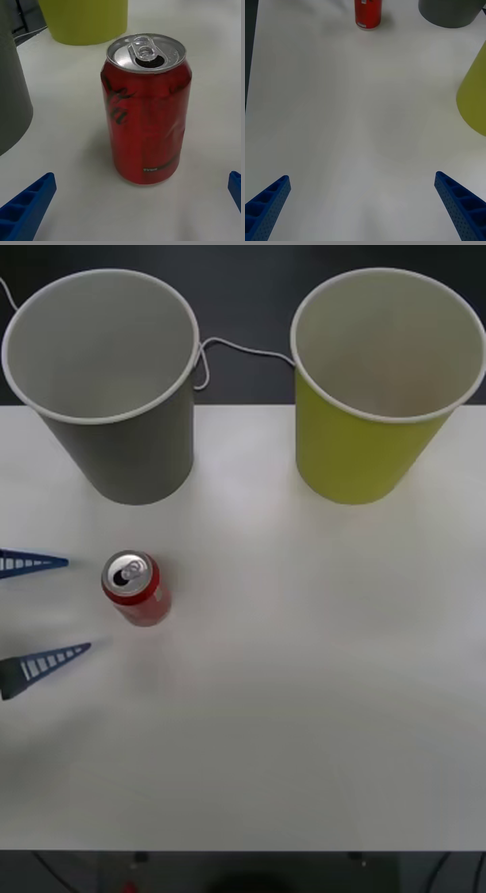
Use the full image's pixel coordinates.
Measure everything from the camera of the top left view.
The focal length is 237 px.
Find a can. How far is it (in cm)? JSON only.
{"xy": [146, 109], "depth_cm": 16.0}
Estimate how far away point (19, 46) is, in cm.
45.2
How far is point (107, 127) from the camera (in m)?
0.285
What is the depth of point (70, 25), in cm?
42.1
